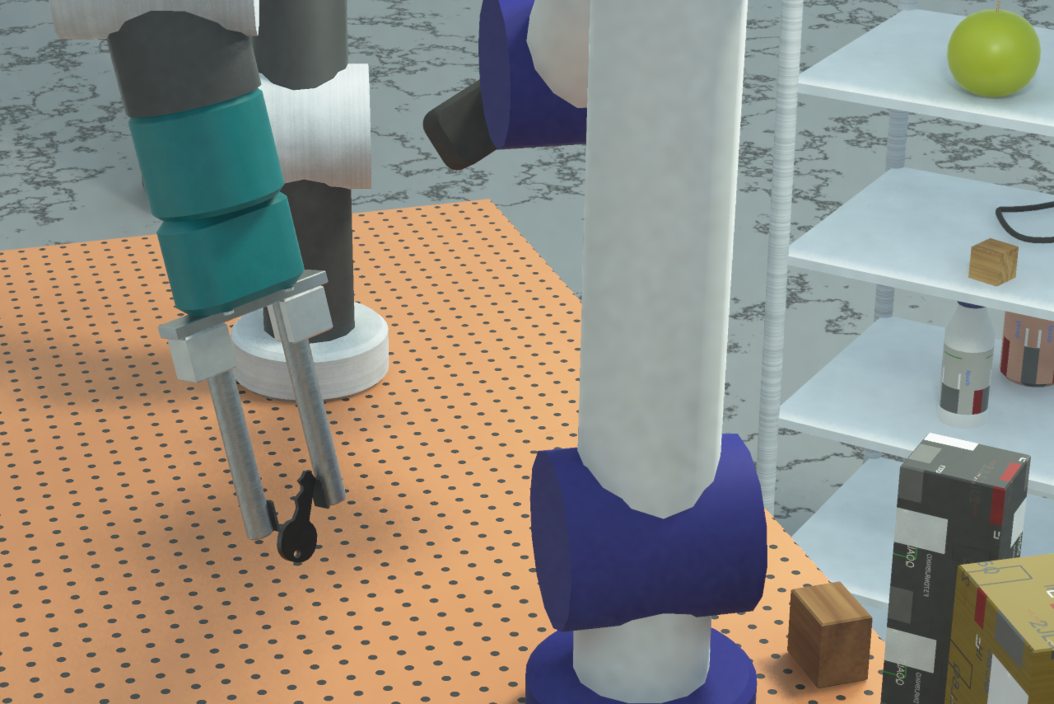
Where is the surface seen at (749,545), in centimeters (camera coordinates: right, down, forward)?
(10.5, 9.1, 105.9)

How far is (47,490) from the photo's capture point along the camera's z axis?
1368mm

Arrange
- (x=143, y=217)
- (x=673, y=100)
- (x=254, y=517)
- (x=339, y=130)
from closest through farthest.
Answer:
(x=673, y=100) < (x=254, y=517) < (x=339, y=130) < (x=143, y=217)

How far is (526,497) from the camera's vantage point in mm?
1363

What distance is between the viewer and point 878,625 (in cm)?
255.4

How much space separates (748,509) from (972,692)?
18.2cm

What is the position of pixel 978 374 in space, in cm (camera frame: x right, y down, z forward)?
(44.2, 2.2, 220.5)

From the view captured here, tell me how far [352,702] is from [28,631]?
0.632ft

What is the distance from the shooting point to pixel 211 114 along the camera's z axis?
98.4cm

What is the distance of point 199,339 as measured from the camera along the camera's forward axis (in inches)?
39.88

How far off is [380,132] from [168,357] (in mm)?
2650

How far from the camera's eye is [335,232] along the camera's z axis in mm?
1463

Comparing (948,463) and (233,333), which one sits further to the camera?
(233,333)

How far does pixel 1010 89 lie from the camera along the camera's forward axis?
2042 mm

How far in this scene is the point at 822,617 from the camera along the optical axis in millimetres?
1161

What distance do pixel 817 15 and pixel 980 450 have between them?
4021 millimetres

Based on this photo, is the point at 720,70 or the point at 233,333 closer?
the point at 720,70
